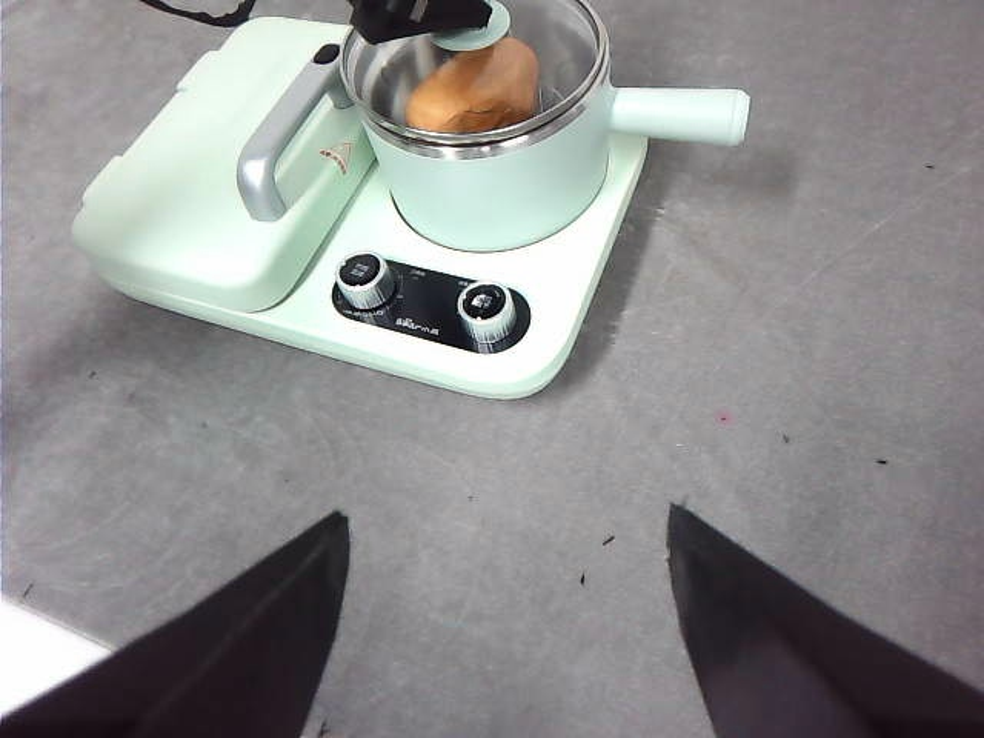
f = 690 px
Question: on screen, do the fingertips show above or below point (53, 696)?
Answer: The fingertips appear above point (53, 696) in the picture.

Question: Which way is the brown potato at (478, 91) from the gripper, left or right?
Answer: Going by the photo, left.

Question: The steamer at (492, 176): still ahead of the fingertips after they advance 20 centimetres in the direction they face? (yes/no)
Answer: Yes

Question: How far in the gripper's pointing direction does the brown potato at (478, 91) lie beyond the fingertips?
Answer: 34 centimetres along the approach axis.

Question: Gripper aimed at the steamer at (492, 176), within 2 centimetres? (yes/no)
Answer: No

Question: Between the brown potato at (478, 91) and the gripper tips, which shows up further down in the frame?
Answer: The gripper tips are further down in the frame.

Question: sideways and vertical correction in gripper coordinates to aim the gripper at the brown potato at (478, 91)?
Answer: Shift 2 centimetres to the left and 8 centimetres up.

